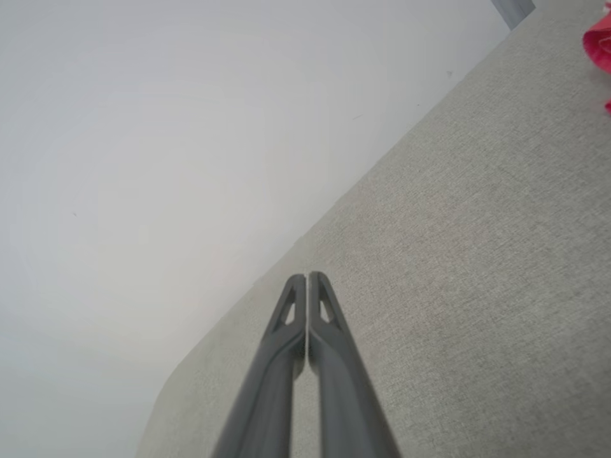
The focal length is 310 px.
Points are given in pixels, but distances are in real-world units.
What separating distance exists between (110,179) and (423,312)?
0.495 m

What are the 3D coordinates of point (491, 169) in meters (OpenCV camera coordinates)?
(0.138, -0.044, 0.235)

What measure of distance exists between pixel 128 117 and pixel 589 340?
1.772 feet

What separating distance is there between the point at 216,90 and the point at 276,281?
0.940 feet

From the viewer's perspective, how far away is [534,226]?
186 mm

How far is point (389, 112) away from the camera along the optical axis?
1.662 feet

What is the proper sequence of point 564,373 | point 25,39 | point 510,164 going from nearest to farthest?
point 564,373, point 510,164, point 25,39

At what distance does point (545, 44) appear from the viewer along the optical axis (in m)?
0.272

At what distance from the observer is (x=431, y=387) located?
7.22 inches

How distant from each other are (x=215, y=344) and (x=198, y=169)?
0.281 meters

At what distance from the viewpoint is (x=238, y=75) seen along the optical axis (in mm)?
446

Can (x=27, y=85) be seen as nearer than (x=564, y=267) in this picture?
No

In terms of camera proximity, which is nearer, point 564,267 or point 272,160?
point 564,267

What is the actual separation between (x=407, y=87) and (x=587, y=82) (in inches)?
12.40

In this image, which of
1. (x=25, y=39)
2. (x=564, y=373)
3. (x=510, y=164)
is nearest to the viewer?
(x=564, y=373)

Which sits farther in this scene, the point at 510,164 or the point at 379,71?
the point at 379,71

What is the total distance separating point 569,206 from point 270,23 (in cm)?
41.3

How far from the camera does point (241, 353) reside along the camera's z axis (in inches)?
15.42

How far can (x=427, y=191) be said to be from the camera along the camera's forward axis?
0.277m

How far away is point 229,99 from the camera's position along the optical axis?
0.459m

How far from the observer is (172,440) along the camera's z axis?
1.449ft

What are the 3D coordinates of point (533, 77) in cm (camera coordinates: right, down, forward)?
(19.0, -12.7, 25.9)

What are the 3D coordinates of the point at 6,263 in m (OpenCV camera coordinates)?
(-0.506, 0.059, 0.512)
